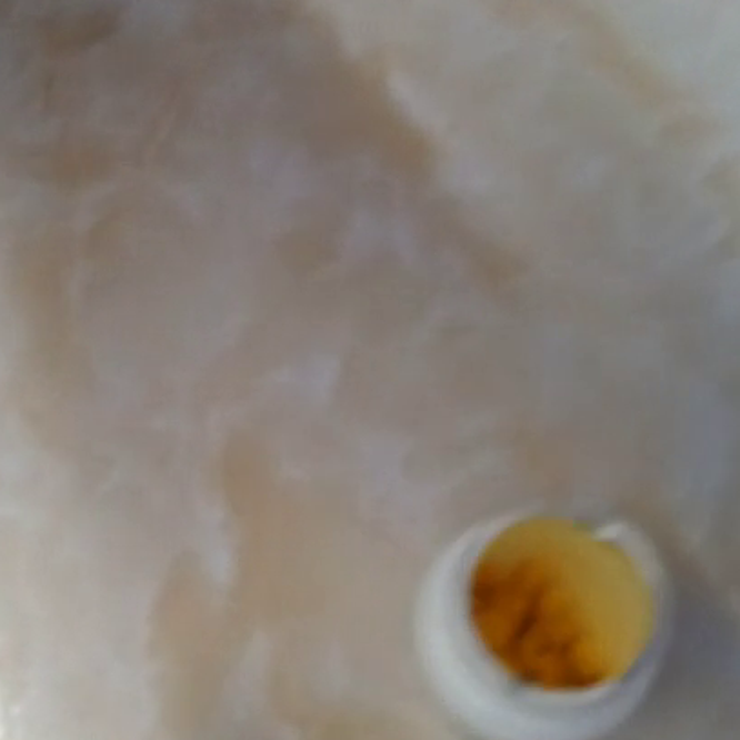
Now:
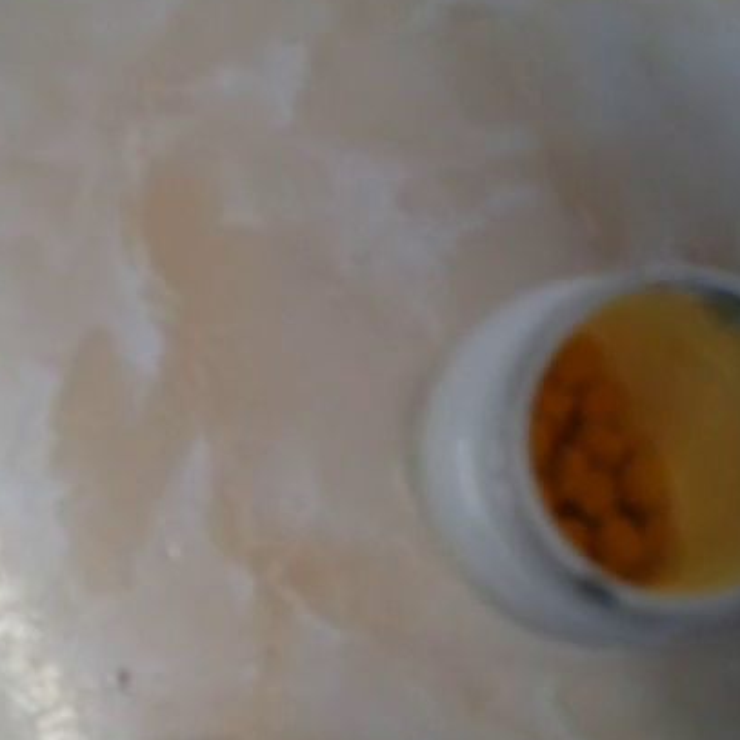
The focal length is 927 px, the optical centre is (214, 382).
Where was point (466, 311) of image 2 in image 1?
[452, 541]
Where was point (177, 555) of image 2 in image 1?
[242, 717]
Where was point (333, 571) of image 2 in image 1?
[357, 729]
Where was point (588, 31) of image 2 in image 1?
[538, 340]
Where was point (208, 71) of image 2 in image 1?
[268, 370]
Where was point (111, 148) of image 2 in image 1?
[199, 423]
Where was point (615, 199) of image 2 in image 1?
[559, 459]
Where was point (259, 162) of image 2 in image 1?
[304, 436]
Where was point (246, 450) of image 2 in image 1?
[294, 640]
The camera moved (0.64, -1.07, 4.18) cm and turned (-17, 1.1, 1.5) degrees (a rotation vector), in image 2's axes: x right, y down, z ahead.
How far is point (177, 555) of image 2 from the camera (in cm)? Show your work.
In image 1: (242, 717)
Lens distortion: too large to triangulate
Depth: about 10.4 cm
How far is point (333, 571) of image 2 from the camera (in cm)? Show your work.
In image 1: (357, 729)
Lens distortion: too large to triangulate
Depth: about 10.1 cm
